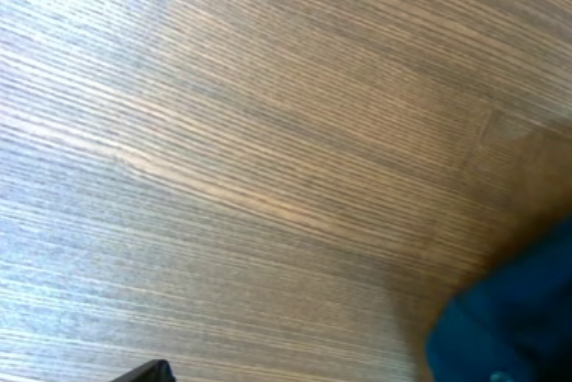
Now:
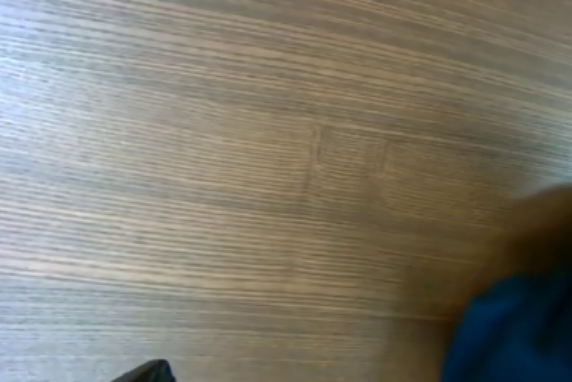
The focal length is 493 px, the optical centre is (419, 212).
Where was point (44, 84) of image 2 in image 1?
[263, 19]
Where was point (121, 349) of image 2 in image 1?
[266, 282]
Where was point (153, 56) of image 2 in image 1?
[365, 13]
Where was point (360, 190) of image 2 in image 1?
[510, 176]
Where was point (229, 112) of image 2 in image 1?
[417, 80]
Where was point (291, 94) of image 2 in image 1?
[475, 74]
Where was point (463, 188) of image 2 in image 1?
out of view
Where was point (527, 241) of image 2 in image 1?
out of view
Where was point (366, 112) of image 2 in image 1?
[535, 105]
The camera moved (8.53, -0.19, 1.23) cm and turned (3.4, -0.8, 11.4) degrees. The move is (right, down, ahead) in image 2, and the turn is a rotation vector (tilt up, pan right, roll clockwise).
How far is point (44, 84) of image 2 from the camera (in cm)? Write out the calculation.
Same point in image 1: (263, 19)
Lens distortion: small
Without the rotation = (263, 19) rotated by (-3.4, 0.8, -11.4) degrees = (242, 85)
Shift in x = 242 - 44 = 198 px
Pixels from centre = 242 - 419 = -177 px
Depth = (focal length × move right - pixels from centre × move ahead) / shift = (493 × 8.53 - (-177) × 1.23) / 198 = (4205.29 - (-217.71)) / 198 = 4423 / 198 = 22.3 cm
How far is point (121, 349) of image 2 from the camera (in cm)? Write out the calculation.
Same point in image 1: (266, 282)
Lens distortion: small
Without the rotation = (266, 282) rotated by (-3.4, 0.8, -11.4) degrees = (292, 340)
Shift in x = 292 - 121 = 171 px
Pixels from centre = 292 - 419 = -127 px
Depth = (focal length × move right - pixels from centre × move ahead) / shift = (493 × 8.53 - (-127) × 1.23) / 171 = (4205.29 - (-156.21)) / 171 = 4361.5 / 171 = 25.5 cm
